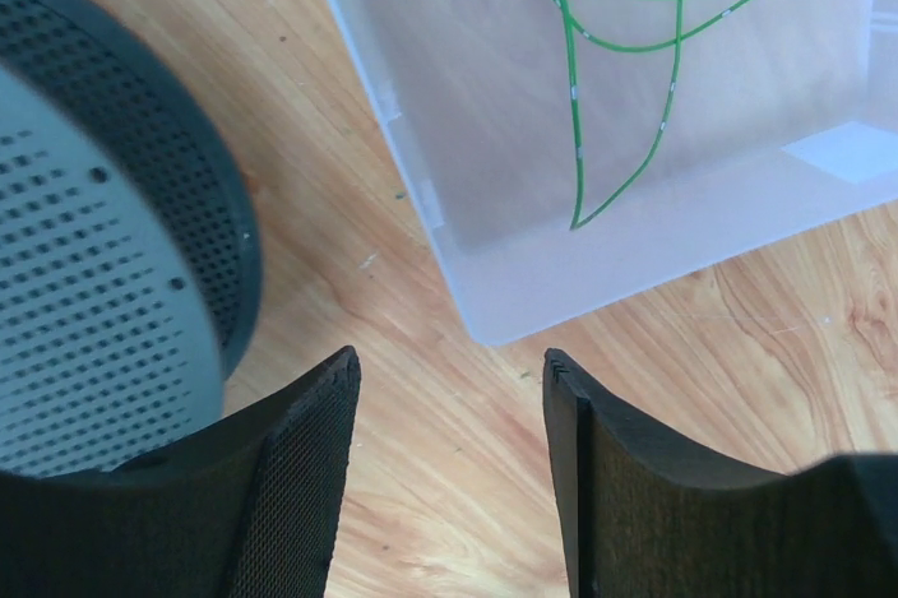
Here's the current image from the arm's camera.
Sideways, where's the grey disc at (x=83, y=374) compared to the fingertips? Answer: Left by 9.8 centimeters.
